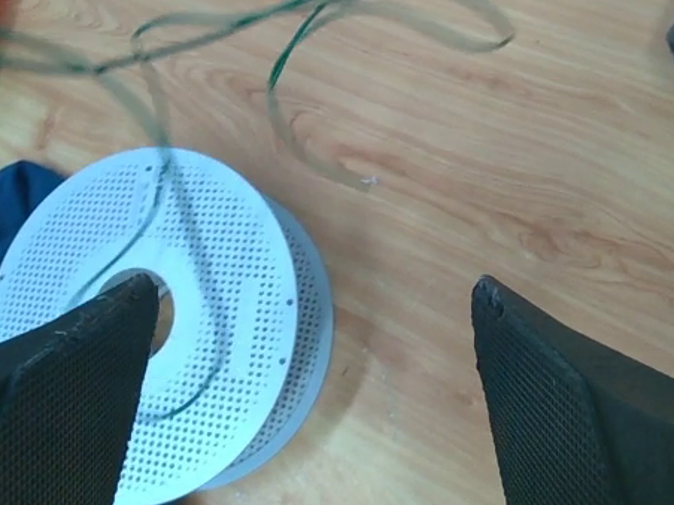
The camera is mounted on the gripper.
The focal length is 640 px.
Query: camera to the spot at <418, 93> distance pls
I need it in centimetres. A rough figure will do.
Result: Its depth is about 41 cm.
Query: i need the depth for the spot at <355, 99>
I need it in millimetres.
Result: That's 421 mm.
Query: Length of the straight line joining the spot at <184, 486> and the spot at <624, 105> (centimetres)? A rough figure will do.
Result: Roughly 32 cm.
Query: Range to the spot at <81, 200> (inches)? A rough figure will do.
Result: Around 15 in.
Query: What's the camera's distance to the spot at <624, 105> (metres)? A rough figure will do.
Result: It's about 0.37 m away.
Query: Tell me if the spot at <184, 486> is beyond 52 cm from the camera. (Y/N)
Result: N
